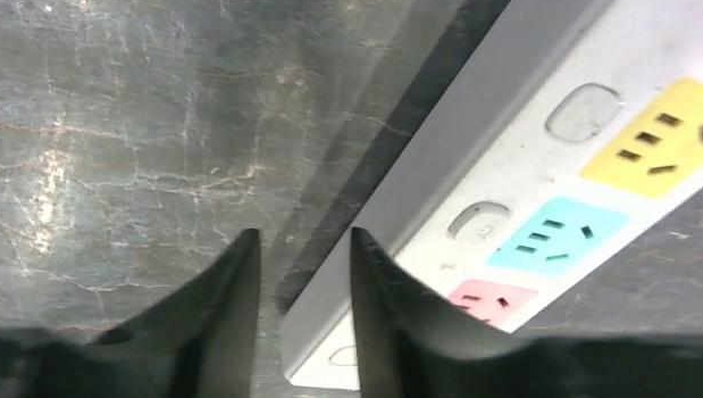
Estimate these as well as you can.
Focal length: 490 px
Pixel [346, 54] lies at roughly 13.3cm from the camera.
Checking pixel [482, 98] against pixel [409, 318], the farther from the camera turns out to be pixel [482, 98].
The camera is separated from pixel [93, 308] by 19.9cm.
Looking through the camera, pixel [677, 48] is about 11.5cm away.
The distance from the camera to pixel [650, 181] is 14.8cm.
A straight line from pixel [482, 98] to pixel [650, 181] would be 5.8cm long.
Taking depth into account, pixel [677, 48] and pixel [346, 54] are 7.7cm apart.
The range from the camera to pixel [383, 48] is 13.4cm.
